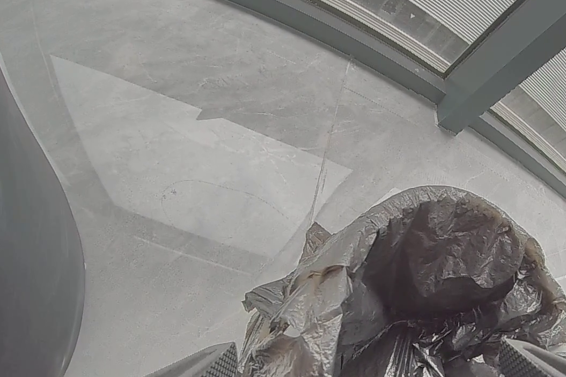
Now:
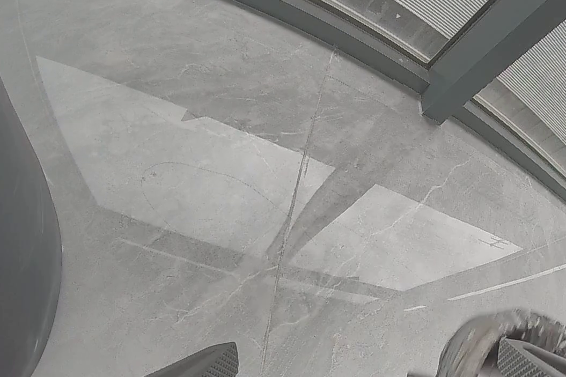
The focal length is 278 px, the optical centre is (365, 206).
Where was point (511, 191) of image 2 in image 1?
[525, 201]
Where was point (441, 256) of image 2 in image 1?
hidden
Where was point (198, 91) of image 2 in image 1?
[216, 106]
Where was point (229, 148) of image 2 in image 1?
[248, 164]
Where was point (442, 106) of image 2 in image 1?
[458, 118]
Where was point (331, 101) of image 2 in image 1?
[347, 113]
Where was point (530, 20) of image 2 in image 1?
[548, 33]
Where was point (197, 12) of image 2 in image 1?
[213, 22]
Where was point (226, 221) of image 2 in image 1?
[245, 238]
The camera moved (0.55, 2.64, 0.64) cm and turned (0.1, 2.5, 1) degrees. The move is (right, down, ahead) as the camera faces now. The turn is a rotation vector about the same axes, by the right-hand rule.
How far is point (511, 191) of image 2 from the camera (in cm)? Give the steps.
Match in image 1: (525, 201)
Lens distortion: too large to triangulate
Estimated depth ≈ 80.0 cm
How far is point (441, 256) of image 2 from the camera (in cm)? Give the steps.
Match in image 1: hidden, so can't triangulate
Estimated depth ≈ 50.5 cm
